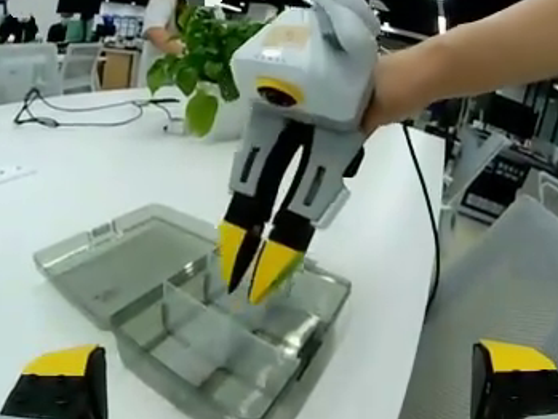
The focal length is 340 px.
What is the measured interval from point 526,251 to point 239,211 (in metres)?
0.270

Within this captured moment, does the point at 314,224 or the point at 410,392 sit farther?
the point at 410,392

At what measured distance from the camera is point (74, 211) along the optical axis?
365mm

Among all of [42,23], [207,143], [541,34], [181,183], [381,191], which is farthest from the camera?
[42,23]

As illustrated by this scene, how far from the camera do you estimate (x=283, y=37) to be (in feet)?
0.526

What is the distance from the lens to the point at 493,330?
0.775ft

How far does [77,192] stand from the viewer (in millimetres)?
408

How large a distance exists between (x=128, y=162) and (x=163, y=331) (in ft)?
1.242

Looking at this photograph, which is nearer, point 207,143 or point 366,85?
point 366,85

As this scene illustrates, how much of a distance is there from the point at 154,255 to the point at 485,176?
296.9cm

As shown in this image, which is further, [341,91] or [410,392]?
[410,392]

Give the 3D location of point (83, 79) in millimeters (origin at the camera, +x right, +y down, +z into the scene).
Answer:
(-1712, -1124, 2432)

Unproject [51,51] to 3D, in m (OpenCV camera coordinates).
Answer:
(-0.840, -0.570, 0.932)

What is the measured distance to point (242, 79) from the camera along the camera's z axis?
17.7 cm

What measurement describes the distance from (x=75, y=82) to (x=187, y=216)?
2.787 metres

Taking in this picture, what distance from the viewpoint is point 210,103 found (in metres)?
0.656

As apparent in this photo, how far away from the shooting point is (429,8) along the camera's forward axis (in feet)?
14.278

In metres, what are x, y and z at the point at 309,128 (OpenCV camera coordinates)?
(0.020, -0.054, 0.220)

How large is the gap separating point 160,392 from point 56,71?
1238mm

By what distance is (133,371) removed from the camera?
0.669 ft

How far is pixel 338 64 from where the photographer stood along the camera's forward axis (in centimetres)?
16.2

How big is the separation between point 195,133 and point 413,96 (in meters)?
0.548

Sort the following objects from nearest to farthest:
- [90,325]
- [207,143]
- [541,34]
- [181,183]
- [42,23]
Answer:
[541,34]
[90,325]
[181,183]
[207,143]
[42,23]
